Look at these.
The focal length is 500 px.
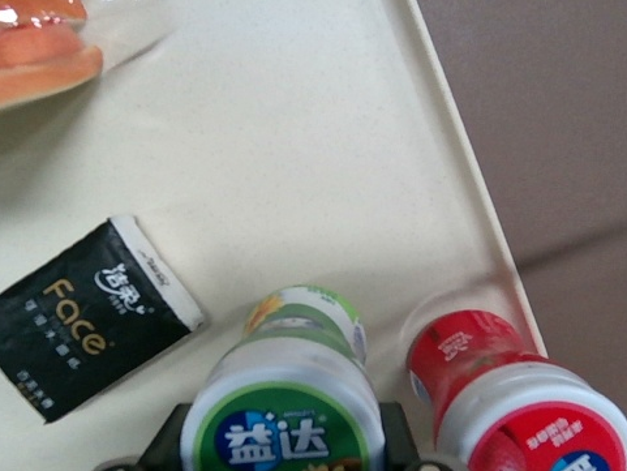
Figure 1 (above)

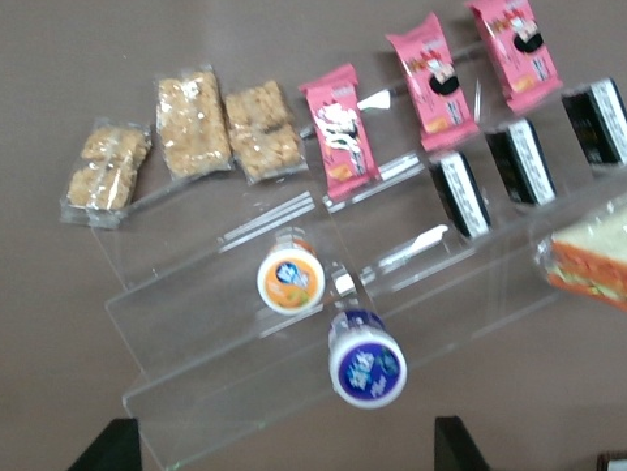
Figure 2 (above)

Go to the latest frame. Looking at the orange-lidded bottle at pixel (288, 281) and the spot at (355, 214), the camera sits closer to the orange-lidded bottle at pixel (288, 281).
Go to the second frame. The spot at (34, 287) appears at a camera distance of 578 millimetres.
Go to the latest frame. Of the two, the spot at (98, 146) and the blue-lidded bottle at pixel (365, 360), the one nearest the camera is the blue-lidded bottle at pixel (365, 360).
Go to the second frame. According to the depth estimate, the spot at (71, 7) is 548 millimetres from the camera.
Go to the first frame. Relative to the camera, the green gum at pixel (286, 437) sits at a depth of 125 millimetres.
